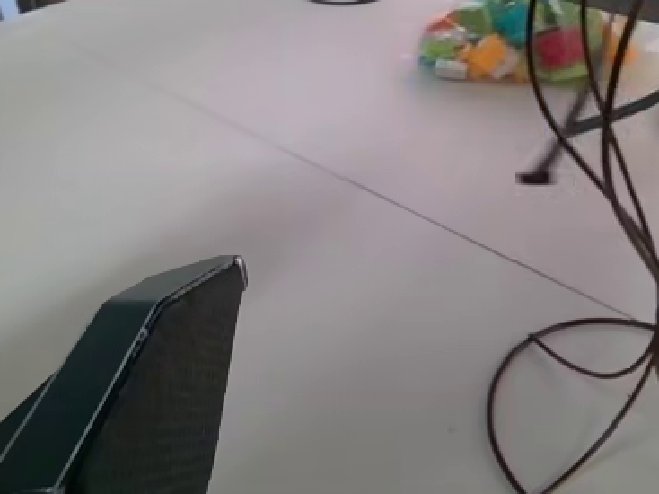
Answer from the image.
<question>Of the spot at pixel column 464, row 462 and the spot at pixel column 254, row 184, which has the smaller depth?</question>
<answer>the spot at pixel column 464, row 462</answer>
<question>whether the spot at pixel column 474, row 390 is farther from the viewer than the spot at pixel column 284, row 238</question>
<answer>no</answer>
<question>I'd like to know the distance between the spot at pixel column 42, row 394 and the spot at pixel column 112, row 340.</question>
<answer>~0.008 m</answer>
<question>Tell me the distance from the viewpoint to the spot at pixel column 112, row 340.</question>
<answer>~0.074 m</answer>
